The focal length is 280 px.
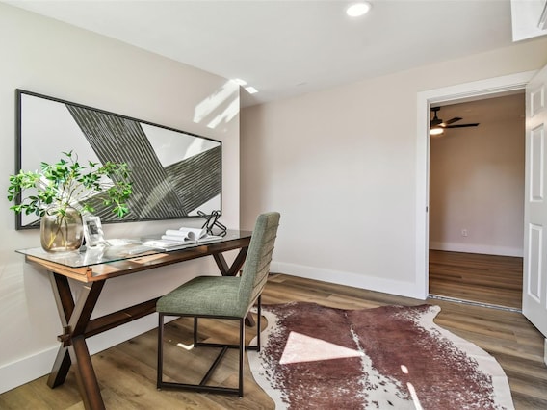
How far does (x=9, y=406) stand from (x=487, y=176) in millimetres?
6631

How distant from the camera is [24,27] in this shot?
1762 mm

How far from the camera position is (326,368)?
5.63ft

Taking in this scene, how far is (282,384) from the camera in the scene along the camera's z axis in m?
1.59

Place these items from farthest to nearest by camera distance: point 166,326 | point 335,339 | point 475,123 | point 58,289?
point 475,123
point 166,326
point 335,339
point 58,289

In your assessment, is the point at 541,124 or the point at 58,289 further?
the point at 541,124

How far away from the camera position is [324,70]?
2842 mm

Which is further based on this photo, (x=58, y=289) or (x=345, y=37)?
(x=345, y=37)

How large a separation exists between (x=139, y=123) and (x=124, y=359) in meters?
1.71

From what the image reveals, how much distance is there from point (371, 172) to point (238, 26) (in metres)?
1.98

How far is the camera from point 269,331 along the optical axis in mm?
2211

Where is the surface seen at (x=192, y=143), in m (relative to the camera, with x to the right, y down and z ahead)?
(-0.75, -0.57, 2.61)

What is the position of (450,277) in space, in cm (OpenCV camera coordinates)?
(235, 96, 358)

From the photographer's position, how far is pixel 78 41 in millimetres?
1982

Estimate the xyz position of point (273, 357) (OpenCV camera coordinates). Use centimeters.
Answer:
(0, 102, 186)

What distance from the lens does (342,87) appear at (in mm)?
3285

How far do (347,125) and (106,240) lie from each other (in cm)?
270

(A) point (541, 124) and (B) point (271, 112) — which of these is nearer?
(A) point (541, 124)

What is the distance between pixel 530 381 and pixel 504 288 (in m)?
2.02

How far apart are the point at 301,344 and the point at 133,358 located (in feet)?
3.81

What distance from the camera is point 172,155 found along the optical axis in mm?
2458

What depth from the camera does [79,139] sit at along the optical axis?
6.35 feet

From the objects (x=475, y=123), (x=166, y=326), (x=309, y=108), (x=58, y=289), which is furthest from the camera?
(x=475, y=123)
